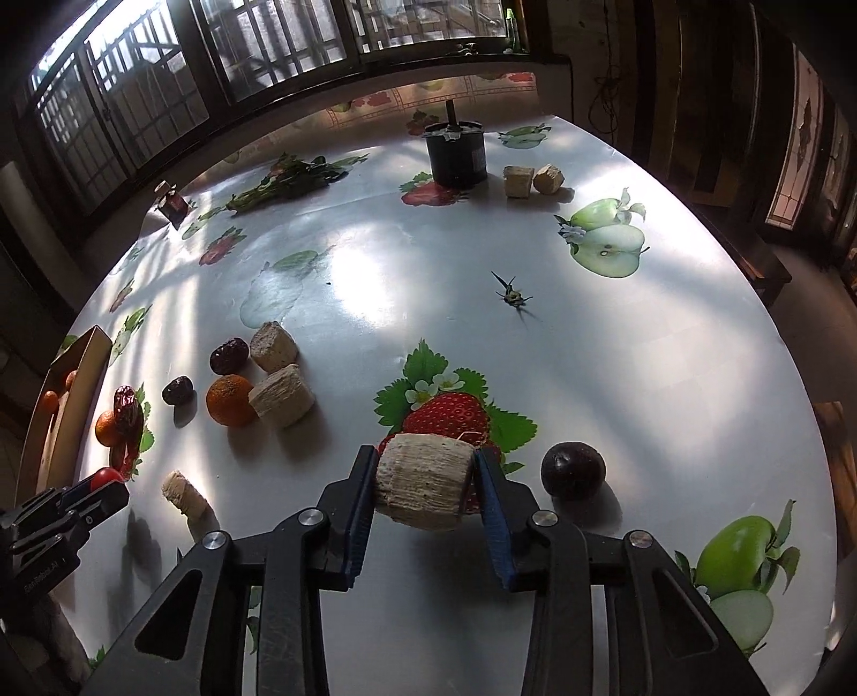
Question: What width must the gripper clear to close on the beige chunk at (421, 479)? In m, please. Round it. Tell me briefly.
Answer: 0.03 meters or so.

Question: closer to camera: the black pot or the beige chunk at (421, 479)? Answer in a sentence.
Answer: It's the beige chunk.

